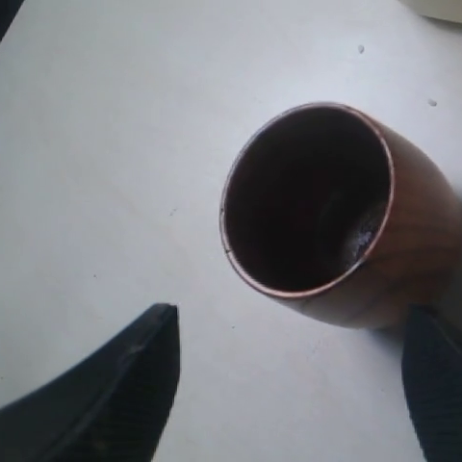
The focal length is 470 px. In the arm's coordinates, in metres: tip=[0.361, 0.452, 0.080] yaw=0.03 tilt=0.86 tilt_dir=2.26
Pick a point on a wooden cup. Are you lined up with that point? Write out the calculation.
Wooden cup: pixel (341, 218)
Where the gripper would land if it went straight down: (423, 344)
Gap right in the picture ≈ -0.029 m
Gap up in the picture ≈ 0.054 m
Picture right, in the arm's axes = (cos(yaw), sin(yaw)) = (cos(0.03), sin(0.03)) = (1.000, 0.030)
Picture up, in the arm's axes = (-sin(yaw), cos(yaw)) = (-0.030, 1.000)
Move = gap right × picture right + gap up × picture up = -0.029 × (1.000, 0.030) + 0.054 × (-0.030, 1.000) = (-0.031, 0.053) m
Goal = tip + move = (0.361, 0.452) + (-0.031, 0.053) = (0.330, 0.505) m
Distance to move = √((-0.031)² + 0.053²) = 0.061 m
Lined up (within 0.02 m)? 0.061 ≥ 0.02, so no
